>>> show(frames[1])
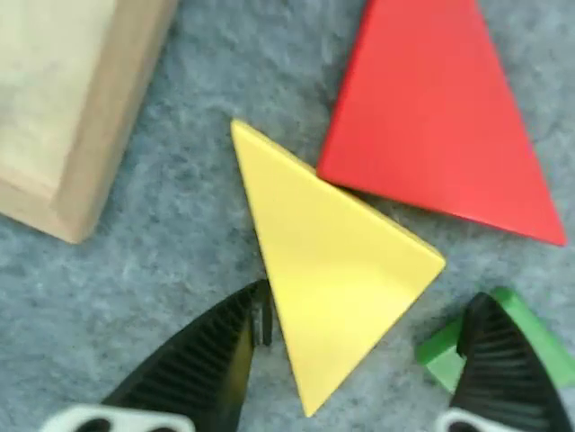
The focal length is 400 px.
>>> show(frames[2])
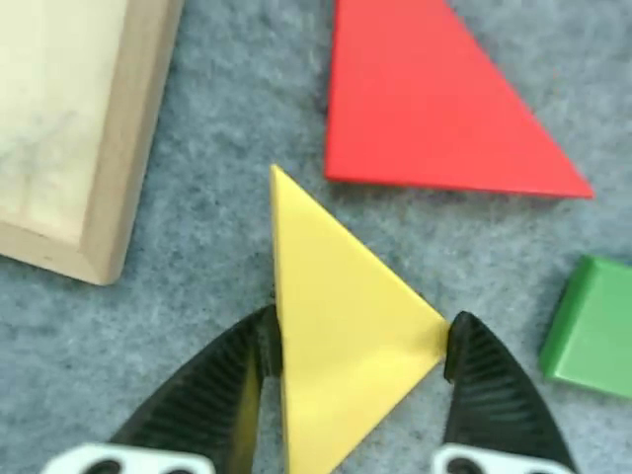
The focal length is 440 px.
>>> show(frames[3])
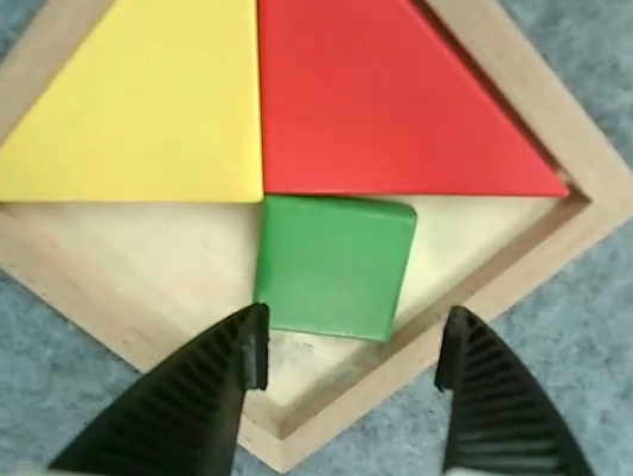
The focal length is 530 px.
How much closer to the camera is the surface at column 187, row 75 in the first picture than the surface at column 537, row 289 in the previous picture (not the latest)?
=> 24 millimeters.
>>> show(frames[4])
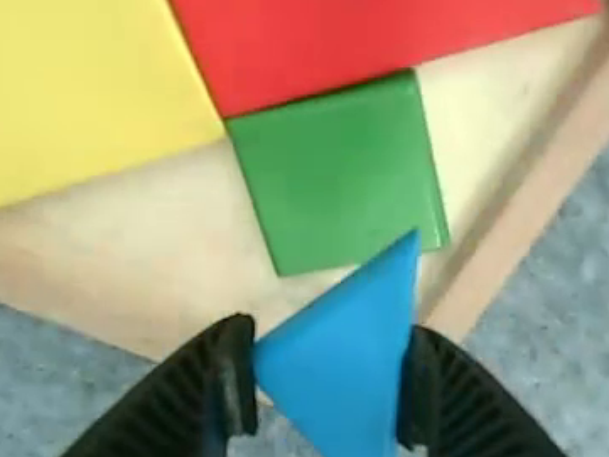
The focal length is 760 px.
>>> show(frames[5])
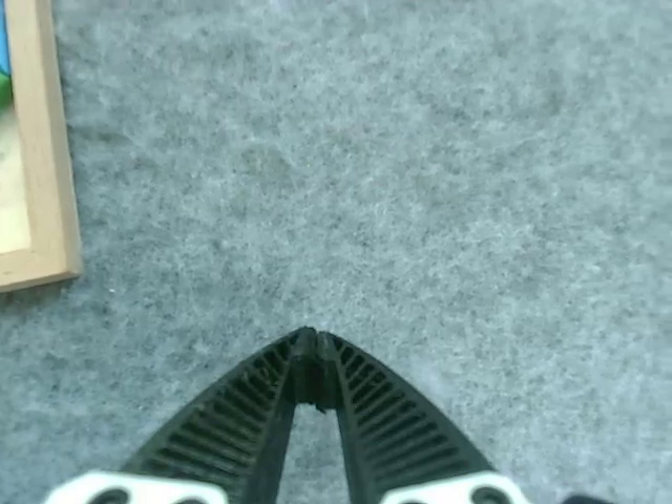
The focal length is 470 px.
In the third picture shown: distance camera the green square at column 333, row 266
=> 127 millimeters.
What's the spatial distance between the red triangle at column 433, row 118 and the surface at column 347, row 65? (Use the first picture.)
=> 24 millimeters.
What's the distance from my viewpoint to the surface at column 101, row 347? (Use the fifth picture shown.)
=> 134 millimeters.
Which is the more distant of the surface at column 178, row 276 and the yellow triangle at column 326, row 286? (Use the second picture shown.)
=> The surface at column 178, row 276.
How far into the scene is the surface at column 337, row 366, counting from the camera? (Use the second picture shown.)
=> 112 millimeters.
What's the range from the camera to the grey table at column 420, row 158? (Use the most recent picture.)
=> 142 millimeters.
